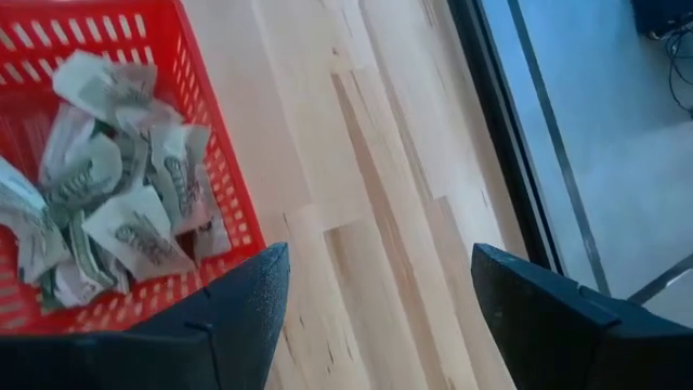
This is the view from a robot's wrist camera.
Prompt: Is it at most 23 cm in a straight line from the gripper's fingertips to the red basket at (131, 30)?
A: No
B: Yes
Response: B

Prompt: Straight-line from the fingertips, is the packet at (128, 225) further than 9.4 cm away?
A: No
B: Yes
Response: B

